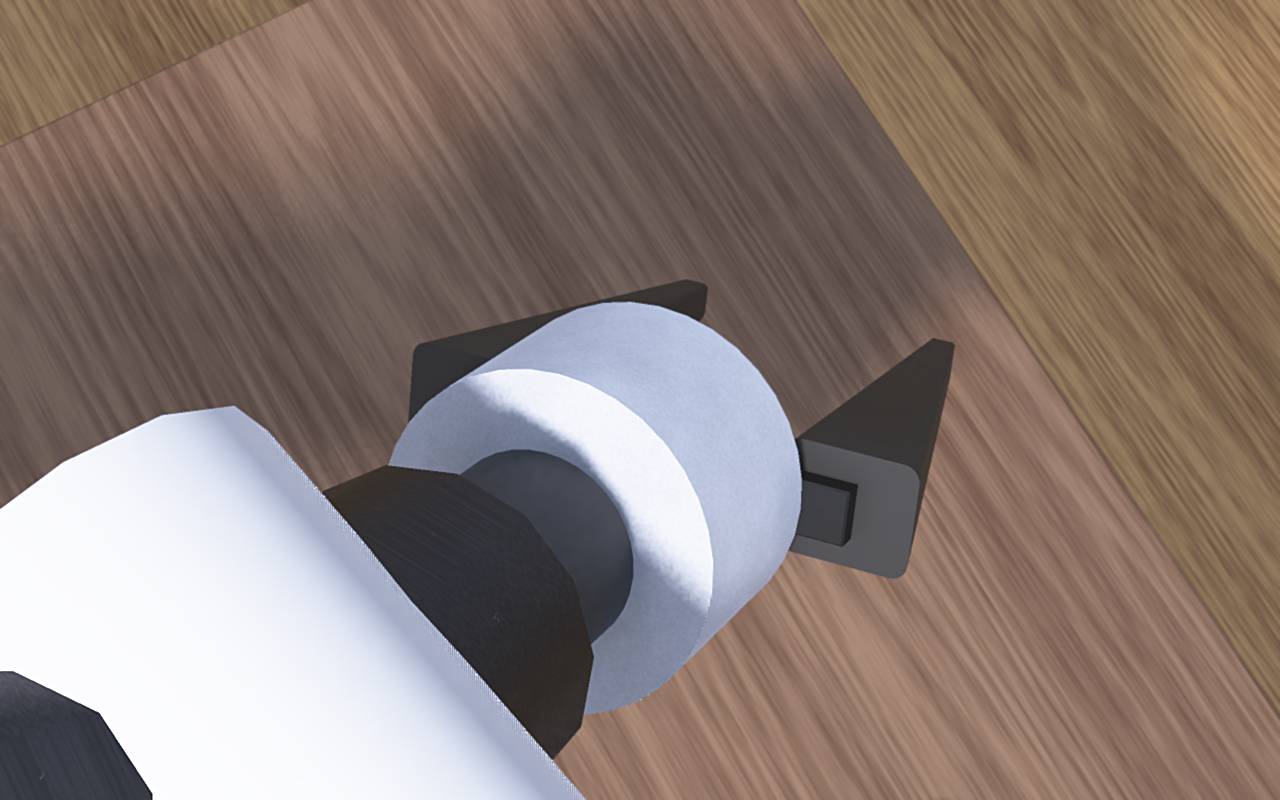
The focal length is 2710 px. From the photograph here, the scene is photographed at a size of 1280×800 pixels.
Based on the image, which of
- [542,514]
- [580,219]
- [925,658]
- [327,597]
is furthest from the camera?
[580,219]

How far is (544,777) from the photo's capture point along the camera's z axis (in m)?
0.43

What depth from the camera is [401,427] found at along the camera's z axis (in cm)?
89.8

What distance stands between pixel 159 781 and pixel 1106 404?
1432 millimetres

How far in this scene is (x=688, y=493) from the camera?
53.4 centimetres

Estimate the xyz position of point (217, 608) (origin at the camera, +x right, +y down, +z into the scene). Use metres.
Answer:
(-0.065, 0.032, 0.420)

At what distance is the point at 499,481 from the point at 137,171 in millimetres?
442

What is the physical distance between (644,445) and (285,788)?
14.7 cm

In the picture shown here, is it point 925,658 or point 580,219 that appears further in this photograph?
point 580,219

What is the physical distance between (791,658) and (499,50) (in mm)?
243

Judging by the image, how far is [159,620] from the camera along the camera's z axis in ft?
1.37

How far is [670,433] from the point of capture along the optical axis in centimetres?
53.7

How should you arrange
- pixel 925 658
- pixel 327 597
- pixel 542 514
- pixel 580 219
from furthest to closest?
pixel 580 219 > pixel 925 658 > pixel 542 514 > pixel 327 597

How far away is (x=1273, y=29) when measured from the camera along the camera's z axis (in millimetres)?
1898

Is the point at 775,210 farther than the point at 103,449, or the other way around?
the point at 775,210

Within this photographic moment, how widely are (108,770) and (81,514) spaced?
4.2cm

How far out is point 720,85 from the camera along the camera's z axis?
94.9 cm

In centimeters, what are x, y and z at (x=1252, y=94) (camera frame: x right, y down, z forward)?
(42.4, -21.1, 187.8)

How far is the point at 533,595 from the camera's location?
48.3 centimetres

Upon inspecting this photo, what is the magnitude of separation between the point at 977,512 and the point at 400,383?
195 millimetres

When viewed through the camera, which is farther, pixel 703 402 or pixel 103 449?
pixel 703 402

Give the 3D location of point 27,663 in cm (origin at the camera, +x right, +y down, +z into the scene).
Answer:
(-9.4, 4.0, 41.7)

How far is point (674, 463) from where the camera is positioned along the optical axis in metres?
0.53
